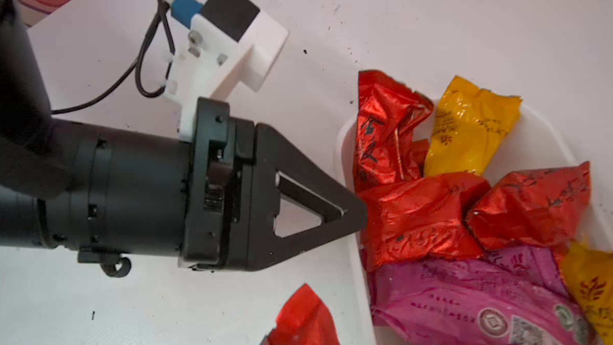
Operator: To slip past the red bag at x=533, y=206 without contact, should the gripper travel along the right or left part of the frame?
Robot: left
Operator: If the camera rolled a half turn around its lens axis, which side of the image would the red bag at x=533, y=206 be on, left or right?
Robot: left
